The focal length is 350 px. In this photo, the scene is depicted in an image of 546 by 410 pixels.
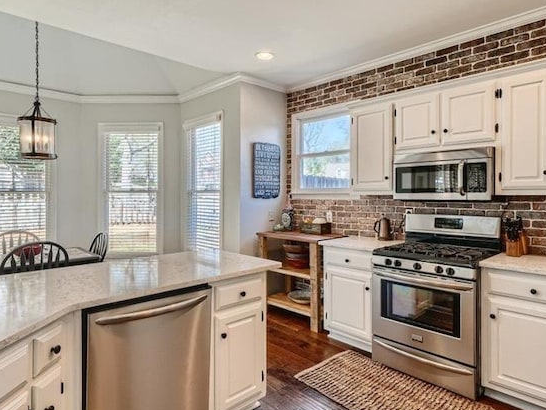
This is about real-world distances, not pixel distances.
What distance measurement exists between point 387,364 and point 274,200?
2.26m

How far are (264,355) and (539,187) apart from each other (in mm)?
2203

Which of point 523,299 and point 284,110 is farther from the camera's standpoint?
point 284,110

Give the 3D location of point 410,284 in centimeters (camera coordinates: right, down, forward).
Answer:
(105, 61, 259)

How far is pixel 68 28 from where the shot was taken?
2866 mm

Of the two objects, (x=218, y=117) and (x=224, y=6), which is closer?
(x=224, y=6)

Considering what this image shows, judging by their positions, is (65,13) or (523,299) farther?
(65,13)

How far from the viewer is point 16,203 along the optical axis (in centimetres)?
455

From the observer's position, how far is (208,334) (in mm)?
1938

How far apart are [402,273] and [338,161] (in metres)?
1.73

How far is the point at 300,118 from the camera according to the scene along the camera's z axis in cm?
432

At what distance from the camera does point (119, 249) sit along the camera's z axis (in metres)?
5.00

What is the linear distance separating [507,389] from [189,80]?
14.8ft

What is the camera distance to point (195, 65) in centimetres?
375

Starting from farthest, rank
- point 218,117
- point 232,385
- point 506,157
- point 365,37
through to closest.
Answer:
point 218,117 → point 365,37 → point 506,157 → point 232,385

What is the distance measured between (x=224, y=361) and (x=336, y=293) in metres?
1.51

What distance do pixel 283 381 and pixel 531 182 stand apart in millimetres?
2295

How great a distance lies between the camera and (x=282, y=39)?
3049 millimetres

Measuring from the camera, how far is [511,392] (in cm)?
220

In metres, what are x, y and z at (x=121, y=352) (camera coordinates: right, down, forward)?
(-0.70, 0.69, 1.63)

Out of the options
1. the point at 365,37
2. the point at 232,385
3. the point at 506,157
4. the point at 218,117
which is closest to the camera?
the point at 232,385

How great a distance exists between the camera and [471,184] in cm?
262

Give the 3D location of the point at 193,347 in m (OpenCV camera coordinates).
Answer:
(-0.43, 0.77, 1.87)
